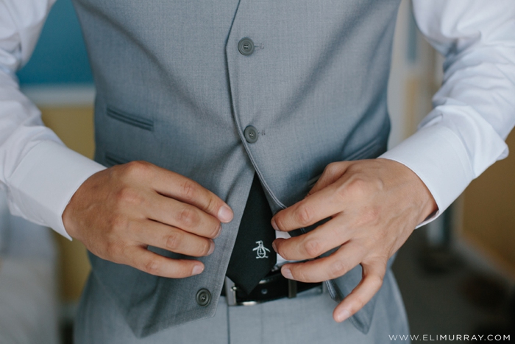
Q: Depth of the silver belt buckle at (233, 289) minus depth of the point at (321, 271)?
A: 9.0 cm
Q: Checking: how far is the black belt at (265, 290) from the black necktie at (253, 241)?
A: 6.1 cm
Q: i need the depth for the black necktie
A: 66.6 cm
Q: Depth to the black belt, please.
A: 69.2 cm
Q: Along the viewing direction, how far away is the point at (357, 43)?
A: 67.9 cm
